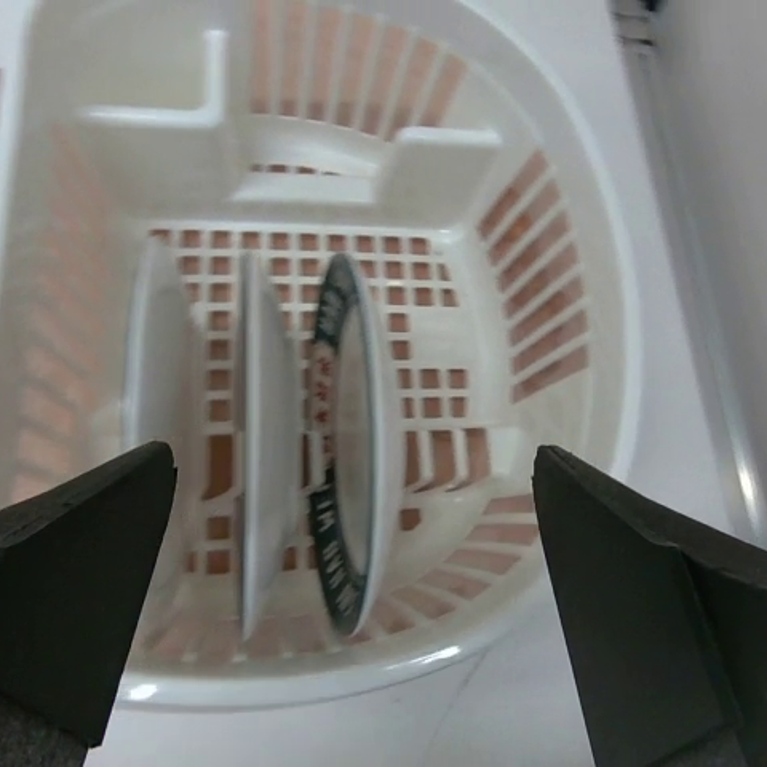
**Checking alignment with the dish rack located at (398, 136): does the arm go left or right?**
right

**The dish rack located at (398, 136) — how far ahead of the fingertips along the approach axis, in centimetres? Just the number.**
30.6

